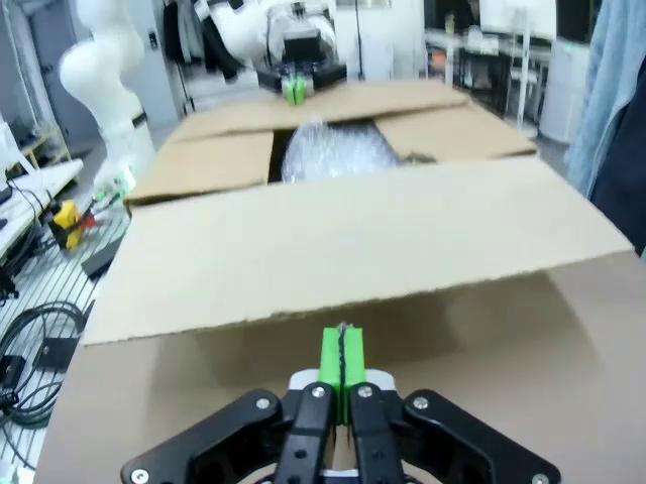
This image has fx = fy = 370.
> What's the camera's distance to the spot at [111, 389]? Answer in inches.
9.6 inches
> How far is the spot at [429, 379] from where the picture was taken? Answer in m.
0.236 meters
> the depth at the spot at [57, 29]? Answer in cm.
285.7 centimeters
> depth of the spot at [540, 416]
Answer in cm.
19.6 centimeters
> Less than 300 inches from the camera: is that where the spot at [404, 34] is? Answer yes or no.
yes
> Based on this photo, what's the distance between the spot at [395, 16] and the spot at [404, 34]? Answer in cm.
24.1 centimeters
